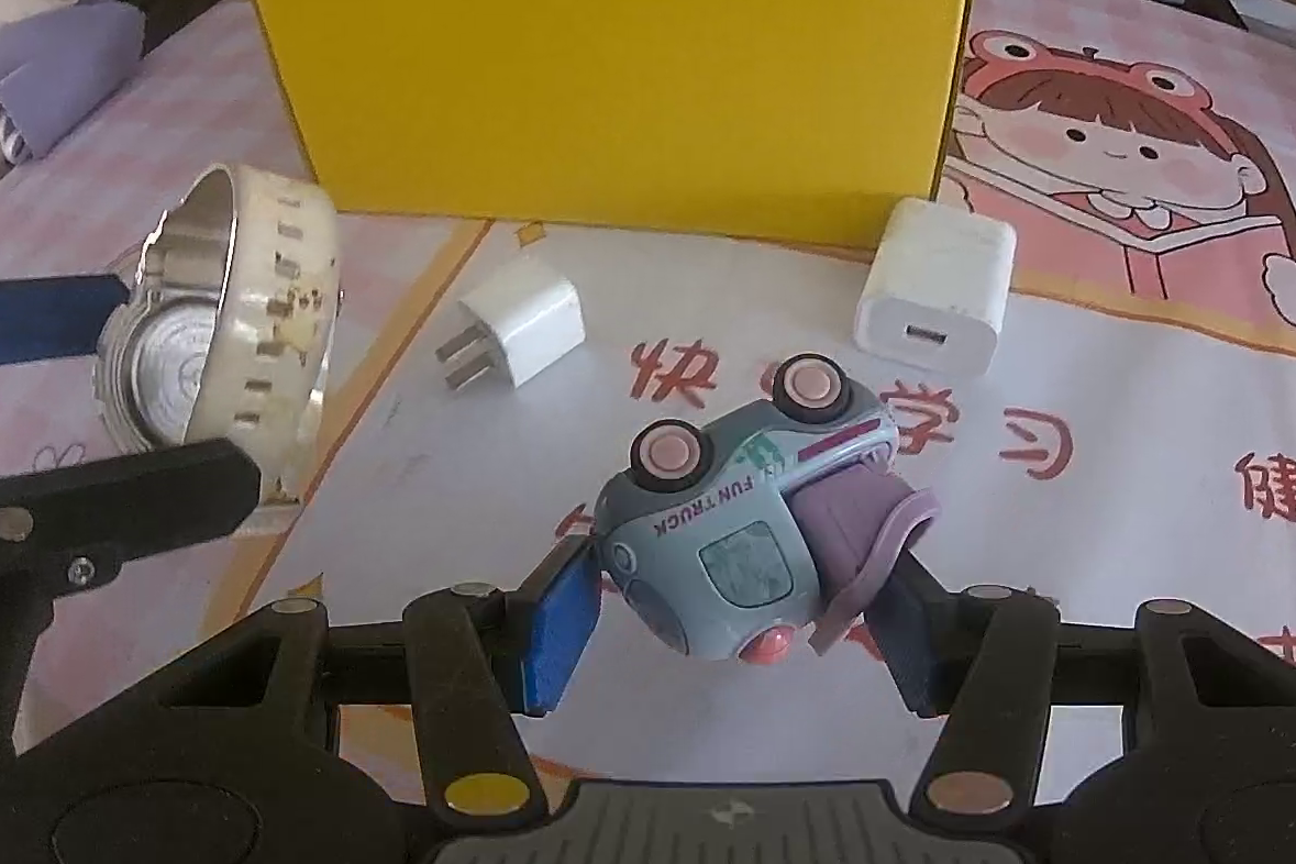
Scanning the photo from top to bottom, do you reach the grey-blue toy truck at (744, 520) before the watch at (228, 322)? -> no
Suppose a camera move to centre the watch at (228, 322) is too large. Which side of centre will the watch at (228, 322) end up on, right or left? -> right
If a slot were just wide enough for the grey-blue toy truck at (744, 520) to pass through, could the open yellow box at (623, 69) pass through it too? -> no
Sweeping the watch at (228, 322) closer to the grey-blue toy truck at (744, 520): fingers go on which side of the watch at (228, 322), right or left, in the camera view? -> left
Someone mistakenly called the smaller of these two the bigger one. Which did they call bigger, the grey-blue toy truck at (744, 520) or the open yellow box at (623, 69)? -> the grey-blue toy truck
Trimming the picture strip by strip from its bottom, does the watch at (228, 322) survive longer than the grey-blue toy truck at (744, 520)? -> yes
